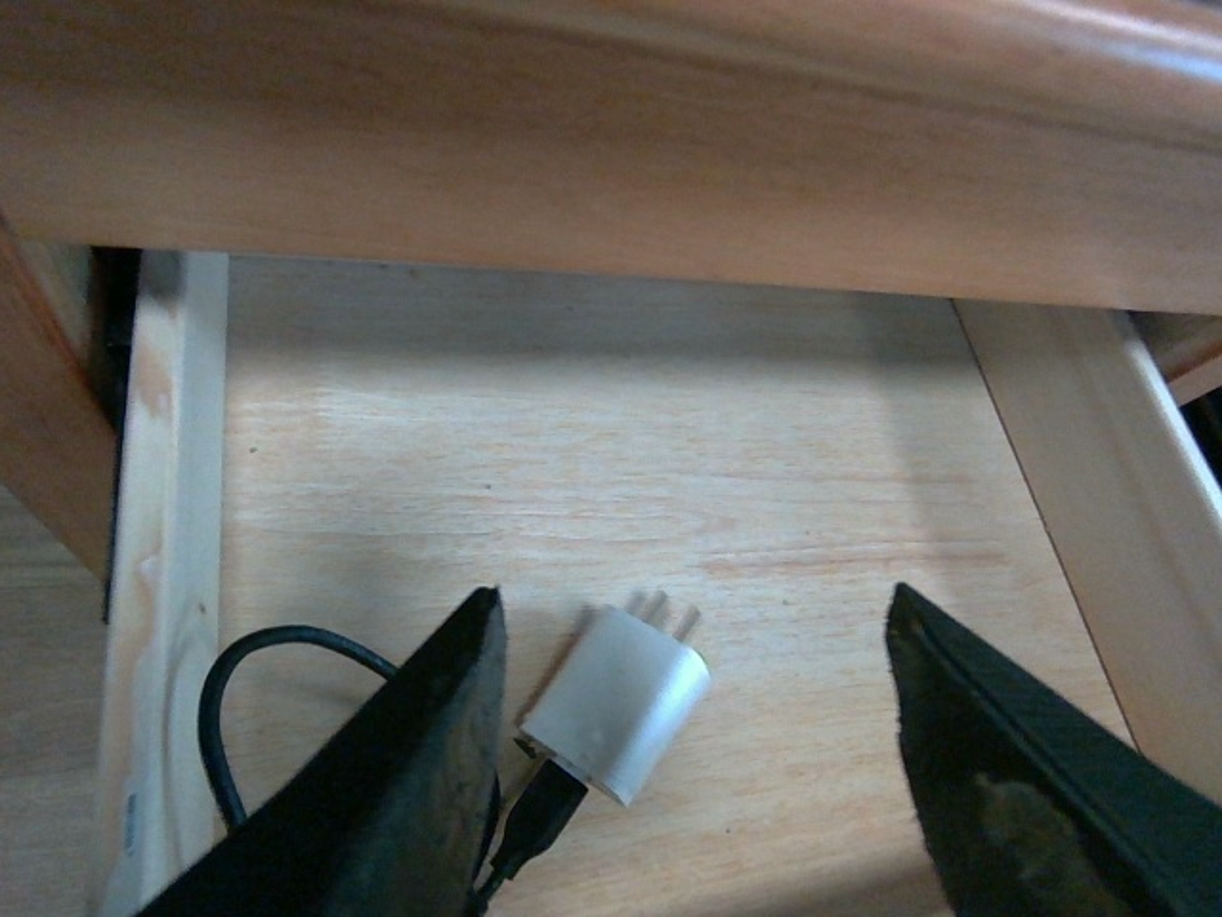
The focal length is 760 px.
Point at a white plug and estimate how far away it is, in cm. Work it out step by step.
Position in the image: (631, 682)
Edges: (569, 773), (663, 633)
Apparent size = √((663 − 569)² + (773 − 633)²) = 169 px
True size ≈ 5.3 cm
Distance = focal length × true size / apparent size = 760 × 5.3 / 169 = 23.8 cm
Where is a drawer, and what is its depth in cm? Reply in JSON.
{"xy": [766, 453], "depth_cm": 31.7}
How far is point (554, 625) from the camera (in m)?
0.262
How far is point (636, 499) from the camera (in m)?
0.290
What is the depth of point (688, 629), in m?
0.275
